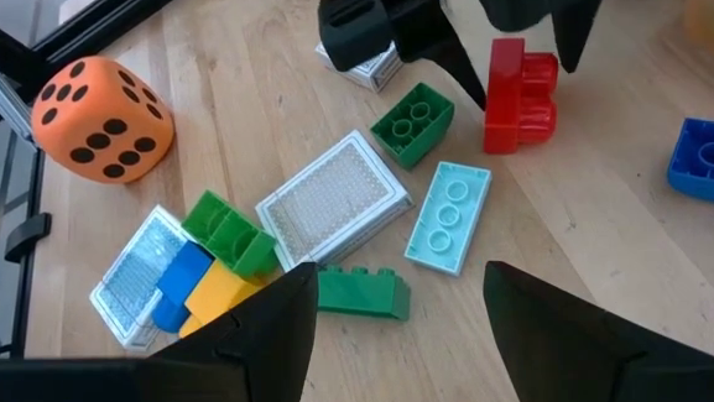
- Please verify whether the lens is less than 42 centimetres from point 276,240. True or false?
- true
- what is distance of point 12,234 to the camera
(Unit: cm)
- 41.1 centimetres
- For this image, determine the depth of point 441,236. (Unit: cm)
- 22.9 centimetres
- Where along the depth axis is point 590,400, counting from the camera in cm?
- 6.3 centimetres
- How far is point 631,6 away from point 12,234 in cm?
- 57.6 centimetres
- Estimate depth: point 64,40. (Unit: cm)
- 51.7 centimetres
